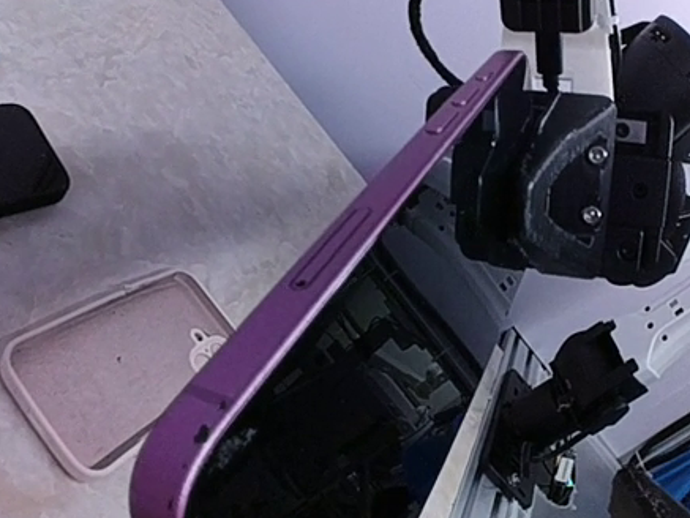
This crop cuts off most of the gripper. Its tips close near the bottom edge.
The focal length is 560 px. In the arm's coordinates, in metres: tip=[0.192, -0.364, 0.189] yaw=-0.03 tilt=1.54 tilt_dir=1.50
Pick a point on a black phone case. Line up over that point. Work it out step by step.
Black phone case: at (56, 183)
Spot straight below the gripper: below the image
Gap right in the image ≈ -0.131 m
Gap up in the image ≈ 0.203 m
Image right, in the arm's axes = (cos(yaw), sin(yaw)) = (cos(-0.03), sin(-0.03)) = (1.000, -0.030)
Image up, in the arm's axes = (-sin(yaw), cos(yaw)) = (0.030, 1.000)
Move = gap right * image right + gap up * image up = -0.131 * (1.000, -0.030) + 0.203 * (0.030, 1.000) = (-0.125, 0.207) m
New position = tip + move = (0.192, -0.364) + (-0.125, 0.207) = (0.067, -0.157) m
Length of the move = sqrt((-0.125)^2 + 0.207^2) = 0.242 m
Lined up to begin with (within 0.02 m)? 0.242 >= 0.02, so no
